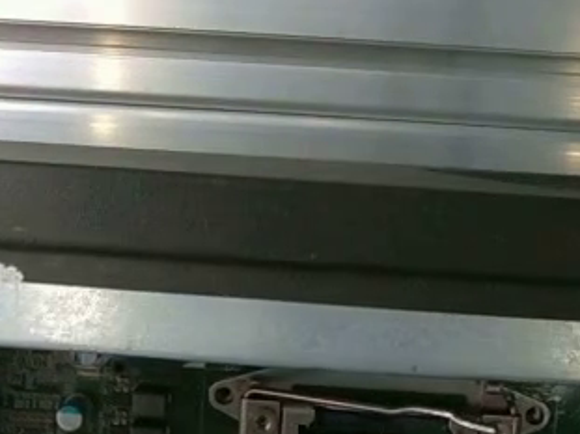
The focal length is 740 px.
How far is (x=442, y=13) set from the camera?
24.2cm

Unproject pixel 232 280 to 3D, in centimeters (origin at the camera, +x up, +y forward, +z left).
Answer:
(-0.6, 7.4, 0.6)

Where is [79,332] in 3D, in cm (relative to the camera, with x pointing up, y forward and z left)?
(-1.2, 7.5, 2.1)

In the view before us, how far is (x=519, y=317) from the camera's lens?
75 millimetres

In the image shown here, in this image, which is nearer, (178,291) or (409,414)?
(178,291)

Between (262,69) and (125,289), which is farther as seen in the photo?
(262,69)

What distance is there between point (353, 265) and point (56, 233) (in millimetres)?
29

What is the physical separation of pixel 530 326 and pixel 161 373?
17.0 centimetres

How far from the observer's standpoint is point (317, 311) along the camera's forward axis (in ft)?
0.24

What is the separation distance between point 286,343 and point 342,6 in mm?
187

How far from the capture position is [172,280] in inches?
2.92

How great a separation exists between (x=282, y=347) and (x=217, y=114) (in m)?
0.18

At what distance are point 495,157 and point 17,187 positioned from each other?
0.20 metres

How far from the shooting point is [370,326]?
0.247 ft

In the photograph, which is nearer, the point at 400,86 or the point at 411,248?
the point at 411,248

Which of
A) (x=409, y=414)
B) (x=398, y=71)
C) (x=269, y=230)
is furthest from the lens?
(x=398, y=71)

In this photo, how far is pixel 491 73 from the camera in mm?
246

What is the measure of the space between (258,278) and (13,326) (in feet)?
0.08

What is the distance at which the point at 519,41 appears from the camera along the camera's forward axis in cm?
24.3

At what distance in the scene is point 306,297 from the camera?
2.93 inches

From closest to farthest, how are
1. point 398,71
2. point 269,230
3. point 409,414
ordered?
1. point 269,230
2. point 409,414
3. point 398,71

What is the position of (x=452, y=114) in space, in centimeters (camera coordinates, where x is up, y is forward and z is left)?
(3.5, 24.7, -5.5)

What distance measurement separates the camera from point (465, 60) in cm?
24.5
